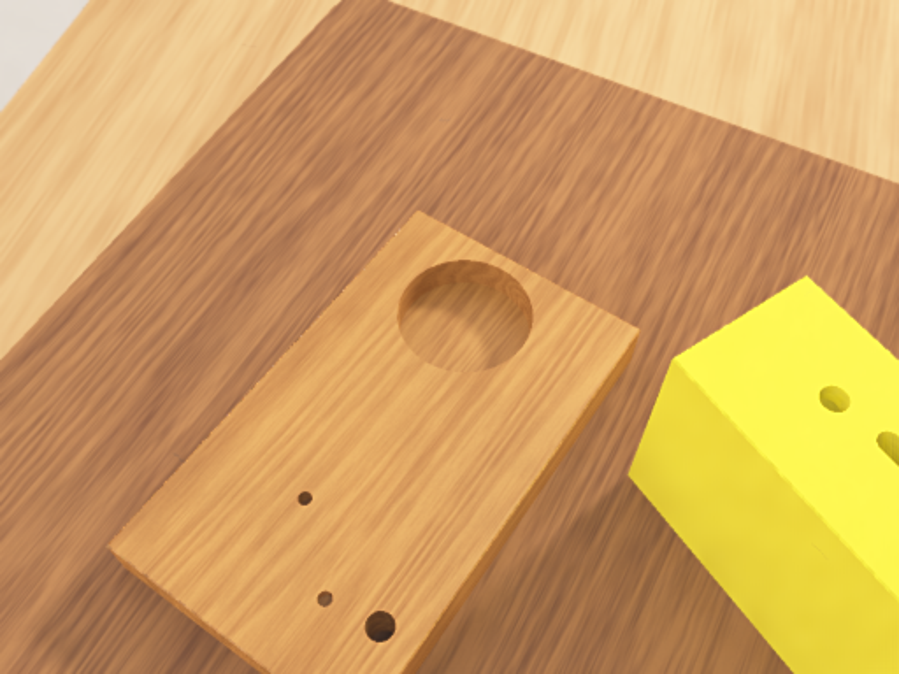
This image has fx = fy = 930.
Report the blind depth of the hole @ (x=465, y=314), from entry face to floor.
About 0.5 inches
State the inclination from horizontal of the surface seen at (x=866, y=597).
About 90 degrees
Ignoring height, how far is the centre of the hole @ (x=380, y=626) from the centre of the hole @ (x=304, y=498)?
About 1.7 inches
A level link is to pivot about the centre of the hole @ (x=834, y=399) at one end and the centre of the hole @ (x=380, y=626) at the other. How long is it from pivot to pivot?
About 4.7 inches
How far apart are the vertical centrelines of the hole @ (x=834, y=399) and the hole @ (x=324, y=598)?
About 5.2 inches
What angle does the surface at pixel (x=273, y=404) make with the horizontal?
About 0 degrees
